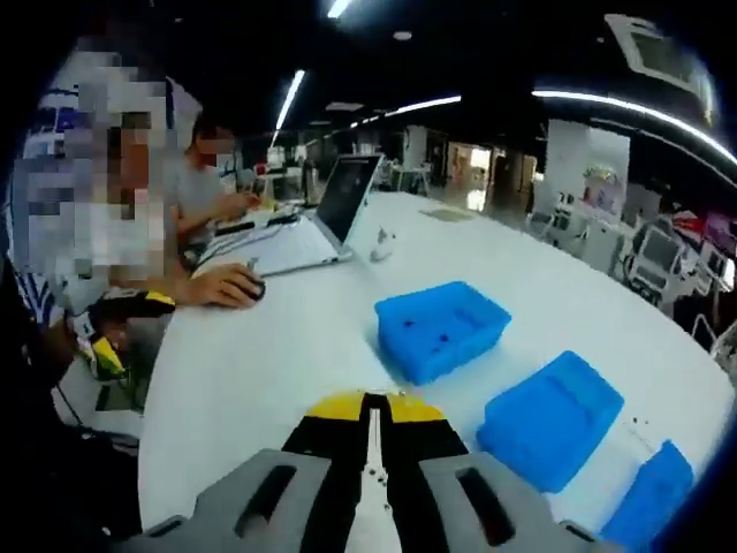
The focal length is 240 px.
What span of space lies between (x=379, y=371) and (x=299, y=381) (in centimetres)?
10.0

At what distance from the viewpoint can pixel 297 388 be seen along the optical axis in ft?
0.85

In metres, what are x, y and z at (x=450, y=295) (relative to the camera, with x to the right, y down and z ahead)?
(0.126, 0.029, 0.383)

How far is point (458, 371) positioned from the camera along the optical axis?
0.29 m

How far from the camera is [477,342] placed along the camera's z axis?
28.1 cm

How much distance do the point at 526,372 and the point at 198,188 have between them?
124.3 centimetres

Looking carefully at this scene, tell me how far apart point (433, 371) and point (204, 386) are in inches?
11.52

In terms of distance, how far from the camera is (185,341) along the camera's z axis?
0.30 metres

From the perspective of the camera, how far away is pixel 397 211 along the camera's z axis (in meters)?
1.09

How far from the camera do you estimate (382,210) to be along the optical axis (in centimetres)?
110.1

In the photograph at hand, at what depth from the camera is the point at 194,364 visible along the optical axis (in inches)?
10.40

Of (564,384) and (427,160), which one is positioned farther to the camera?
(427,160)

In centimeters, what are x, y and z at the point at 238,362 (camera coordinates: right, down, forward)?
(-18.5, 11.6, 28.4)

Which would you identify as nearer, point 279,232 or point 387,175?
point 279,232

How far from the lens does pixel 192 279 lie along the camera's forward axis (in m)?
0.39

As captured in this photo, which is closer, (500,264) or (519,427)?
(519,427)

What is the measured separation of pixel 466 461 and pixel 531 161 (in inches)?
213.02
